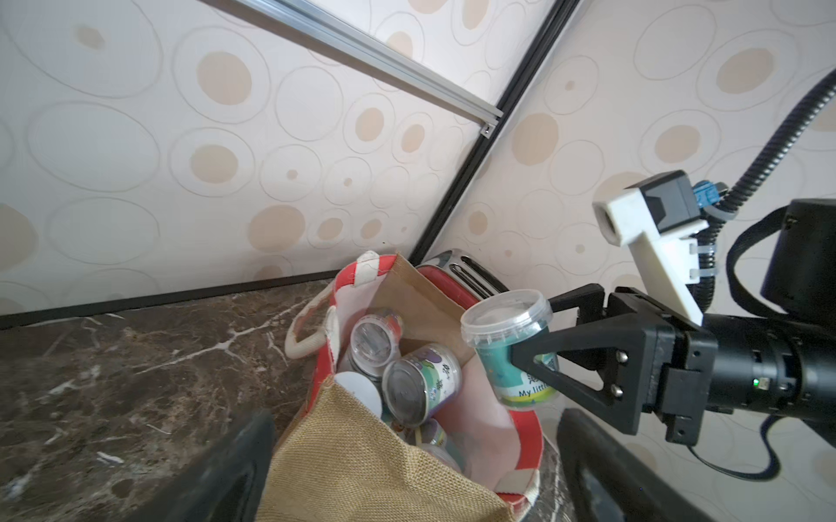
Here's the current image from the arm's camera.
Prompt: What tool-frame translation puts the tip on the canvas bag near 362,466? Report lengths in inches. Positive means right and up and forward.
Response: (-2, -6, 3)

